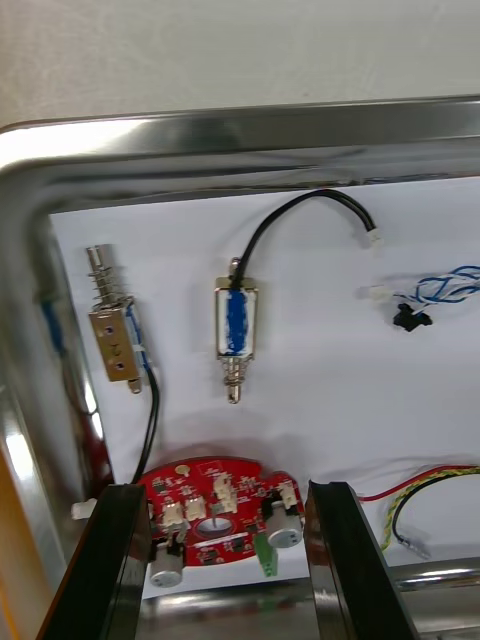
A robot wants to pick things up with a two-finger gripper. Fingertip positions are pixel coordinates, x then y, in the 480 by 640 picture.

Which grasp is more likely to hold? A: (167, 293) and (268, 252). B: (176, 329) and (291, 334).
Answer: B

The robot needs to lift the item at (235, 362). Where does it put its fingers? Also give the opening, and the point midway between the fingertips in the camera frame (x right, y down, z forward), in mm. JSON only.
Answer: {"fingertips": [[189, 332], [281, 329]], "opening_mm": 38, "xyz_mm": [2, 9, 162]}

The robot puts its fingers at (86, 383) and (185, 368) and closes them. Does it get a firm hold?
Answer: Yes

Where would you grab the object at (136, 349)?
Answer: [[74, 336], [167, 318]]

